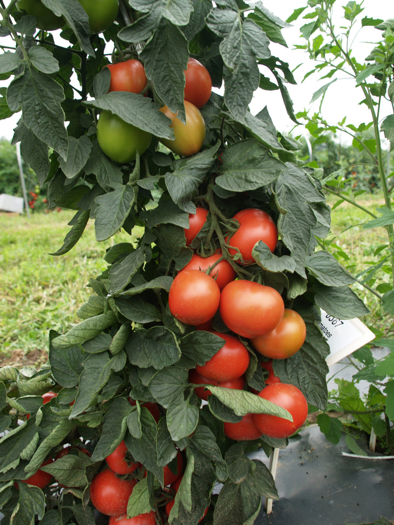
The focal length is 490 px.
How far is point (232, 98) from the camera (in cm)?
51.2
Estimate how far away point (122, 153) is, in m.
0.564
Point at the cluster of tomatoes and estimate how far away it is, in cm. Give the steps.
Position in the image: (241, 322)
Edges: (206, 210), (269, 435)
Size in the image = sqrt((269 - 206)^2 + (435 - 210)^2) = 234 px
Real size ≈ 26.3 cm
Distance = focal length * real size / size in the image = 490 * 26.3 / 234 = 55.1 cm
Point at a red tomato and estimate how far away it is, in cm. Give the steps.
Position in the image: (250, 307)
Edges: (220, 299), (283, 316)
Size in the image = sqrt((283 - 220)^2 + (316 - 299)^2) = 65 px
Real size ≈ 7.0 cm
Distance = focal length * real size / size in the image = 490 * 7.0 / 65 = 52.8 cm
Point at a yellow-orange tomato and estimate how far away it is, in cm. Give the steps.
Position in the image: (283, 337)
Edges: (261, 354), (304, 320)
Size in the image = sqrt((304 - 261)^2 + (354 - 320)^2) = 55 px
Real size ≈ 6.2 cm
Distance = focal length * real size / size in the image = 490 * 6.2 / 55 = 55.2 cm
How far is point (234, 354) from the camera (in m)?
0.556
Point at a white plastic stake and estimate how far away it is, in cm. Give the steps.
Position in the image: (273, 473)
Edges: (267, 513), (275, 448)
Size in the image = sqrt((275 - 267)^2 + (513 - 448)^2) = 65 px
Real size ≈ 10.0 cm
Distance = focal length * real size / size in the image = 490 * 10.0 / 65 = 75.4 cm
